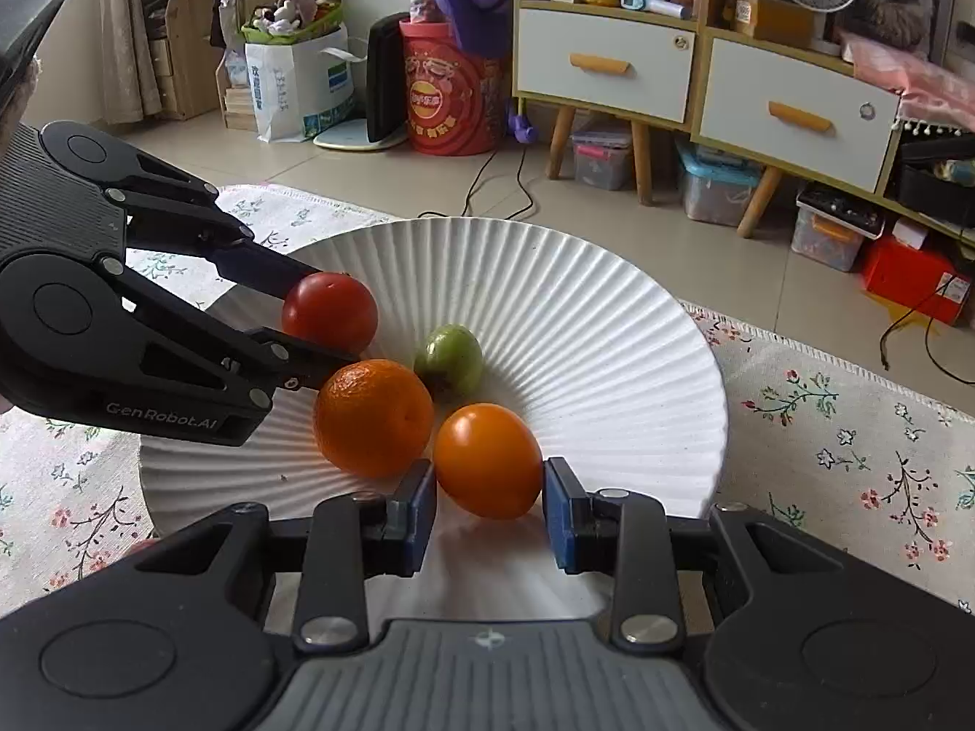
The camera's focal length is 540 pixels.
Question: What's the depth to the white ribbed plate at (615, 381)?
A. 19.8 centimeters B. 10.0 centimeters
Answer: A

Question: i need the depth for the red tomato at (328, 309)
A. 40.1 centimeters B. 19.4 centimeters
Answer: B

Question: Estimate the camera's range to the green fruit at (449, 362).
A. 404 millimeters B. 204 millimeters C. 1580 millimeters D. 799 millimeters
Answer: B

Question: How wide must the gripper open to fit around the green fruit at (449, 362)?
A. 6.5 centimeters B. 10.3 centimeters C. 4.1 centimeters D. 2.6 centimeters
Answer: D

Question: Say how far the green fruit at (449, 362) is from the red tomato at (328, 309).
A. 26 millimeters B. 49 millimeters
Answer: B

